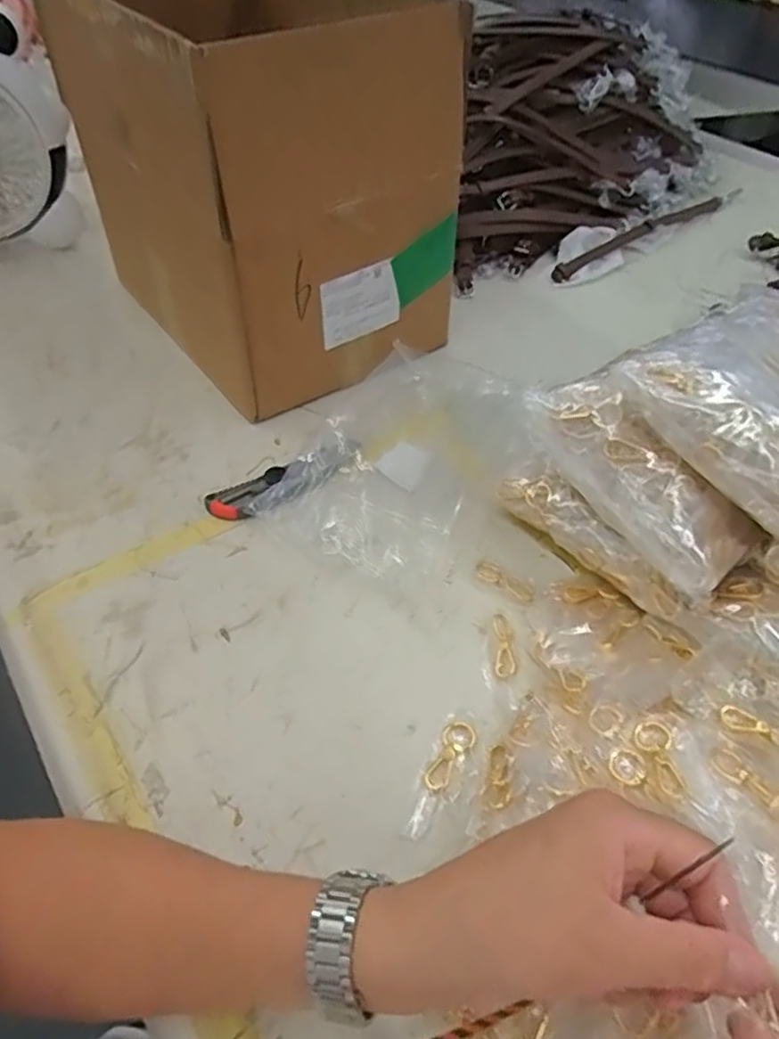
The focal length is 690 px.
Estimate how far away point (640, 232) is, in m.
0.902
